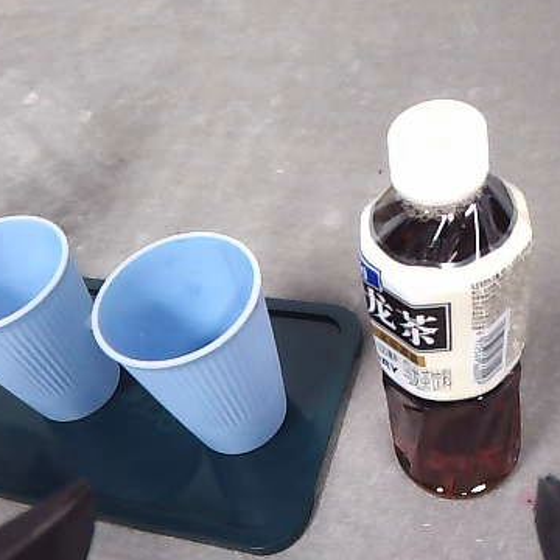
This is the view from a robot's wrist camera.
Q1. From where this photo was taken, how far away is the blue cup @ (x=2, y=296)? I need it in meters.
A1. 0.401 metres.

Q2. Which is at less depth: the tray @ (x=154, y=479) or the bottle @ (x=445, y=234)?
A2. The bottle.

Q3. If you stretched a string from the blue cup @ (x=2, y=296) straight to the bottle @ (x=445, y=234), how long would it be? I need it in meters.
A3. 0.281 metres.

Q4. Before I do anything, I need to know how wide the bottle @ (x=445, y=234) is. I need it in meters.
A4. 0.057 metres.

